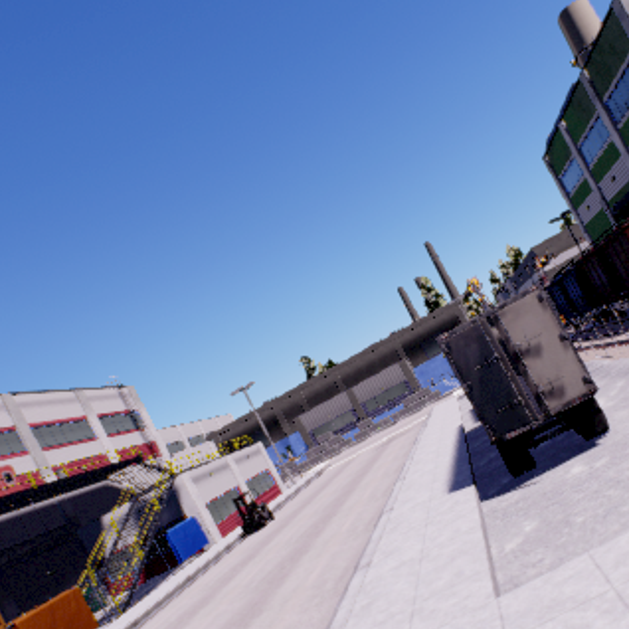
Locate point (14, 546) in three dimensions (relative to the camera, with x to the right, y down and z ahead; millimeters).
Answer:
(-15739, 12688, 35651)

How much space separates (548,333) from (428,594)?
23.8ft

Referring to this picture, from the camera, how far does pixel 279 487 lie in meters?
55.8

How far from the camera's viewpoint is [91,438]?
50.3 m

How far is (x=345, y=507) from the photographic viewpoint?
83.6 ft

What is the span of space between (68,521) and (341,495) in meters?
21.1

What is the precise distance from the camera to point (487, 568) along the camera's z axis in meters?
8.49

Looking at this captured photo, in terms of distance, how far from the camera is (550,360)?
1383 cm

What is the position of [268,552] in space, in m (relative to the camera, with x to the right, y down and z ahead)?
(-1.71, 9.47, 24.63)

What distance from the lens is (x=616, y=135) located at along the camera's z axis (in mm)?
38002

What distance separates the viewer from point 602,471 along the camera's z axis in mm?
11584

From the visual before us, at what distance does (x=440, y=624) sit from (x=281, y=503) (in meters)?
38.1

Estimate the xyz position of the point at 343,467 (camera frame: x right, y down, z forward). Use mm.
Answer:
(2474, 12187, 48877)

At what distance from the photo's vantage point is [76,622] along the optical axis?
84.6 ft

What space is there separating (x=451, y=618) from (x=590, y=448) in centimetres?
802

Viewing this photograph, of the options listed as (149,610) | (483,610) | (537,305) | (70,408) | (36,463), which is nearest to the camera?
(483,610)

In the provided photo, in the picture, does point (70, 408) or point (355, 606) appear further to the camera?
point (70, 408)

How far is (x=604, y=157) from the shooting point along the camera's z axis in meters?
41.9

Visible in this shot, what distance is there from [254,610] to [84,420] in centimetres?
3852

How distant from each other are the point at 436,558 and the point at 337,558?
6.53m

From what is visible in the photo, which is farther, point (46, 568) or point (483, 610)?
point (46, 568)

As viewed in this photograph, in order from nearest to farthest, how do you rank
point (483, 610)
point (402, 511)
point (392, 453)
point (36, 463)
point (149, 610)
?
point (483, 610) < point (402, 511) < point (149, 610) < point (392, 453) < point (36, 463)

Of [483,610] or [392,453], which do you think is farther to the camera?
[392,453]
